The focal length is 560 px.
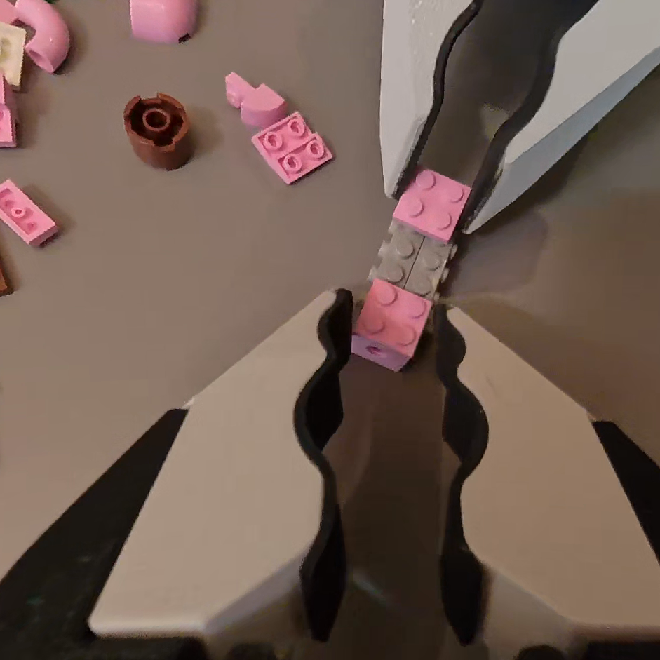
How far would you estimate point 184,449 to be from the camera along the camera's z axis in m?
0.090

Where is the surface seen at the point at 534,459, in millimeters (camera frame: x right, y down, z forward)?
(32, 20, 82)

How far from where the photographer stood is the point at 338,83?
0.181 m

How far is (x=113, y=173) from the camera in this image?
0.163 meters

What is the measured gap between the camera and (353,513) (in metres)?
0.141

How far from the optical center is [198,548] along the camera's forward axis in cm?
7.3

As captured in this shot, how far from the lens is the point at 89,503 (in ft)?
0.272

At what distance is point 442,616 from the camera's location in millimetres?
135

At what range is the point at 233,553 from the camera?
72 millimetres

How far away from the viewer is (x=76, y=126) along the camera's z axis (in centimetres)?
16.6
